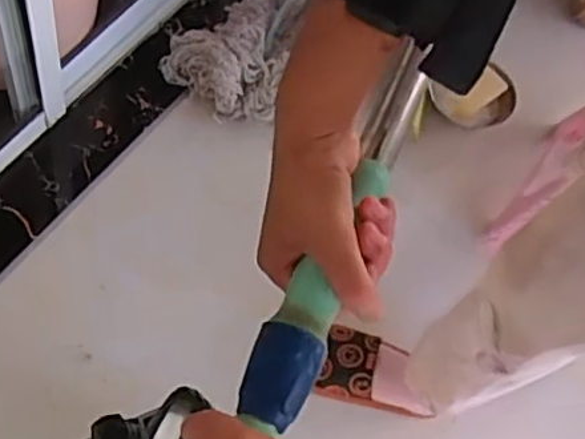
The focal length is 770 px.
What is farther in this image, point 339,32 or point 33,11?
point 33,11

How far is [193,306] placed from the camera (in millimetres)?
1181

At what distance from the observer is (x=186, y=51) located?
128.1cm

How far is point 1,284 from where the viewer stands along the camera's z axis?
43.49 inches

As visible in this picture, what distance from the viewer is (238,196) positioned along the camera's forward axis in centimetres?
123.5

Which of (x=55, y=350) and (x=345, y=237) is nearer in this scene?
(x=345, y=237)

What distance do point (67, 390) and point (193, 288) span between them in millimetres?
246

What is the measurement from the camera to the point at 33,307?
1110 millimetres

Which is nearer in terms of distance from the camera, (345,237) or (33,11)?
(345,237)

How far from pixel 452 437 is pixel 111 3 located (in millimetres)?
912

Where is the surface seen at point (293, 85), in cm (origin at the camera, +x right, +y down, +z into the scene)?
(-0.1, -7.0, 41.0)

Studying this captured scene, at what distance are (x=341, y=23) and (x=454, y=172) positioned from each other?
103.9cm

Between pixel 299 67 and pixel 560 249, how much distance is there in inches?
15.86

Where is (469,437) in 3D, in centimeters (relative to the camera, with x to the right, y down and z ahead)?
(25.0, 31.8, 122.0)

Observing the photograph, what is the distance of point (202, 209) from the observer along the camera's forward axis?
1217 millimetres

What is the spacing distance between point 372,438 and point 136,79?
69.3 cm

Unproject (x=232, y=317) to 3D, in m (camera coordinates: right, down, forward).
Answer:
(-0.096, 0.149, 1.185)

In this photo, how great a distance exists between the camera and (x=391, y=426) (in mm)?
1202

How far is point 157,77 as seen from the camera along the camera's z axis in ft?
4.270

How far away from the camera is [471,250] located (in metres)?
1.367

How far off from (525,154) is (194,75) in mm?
587
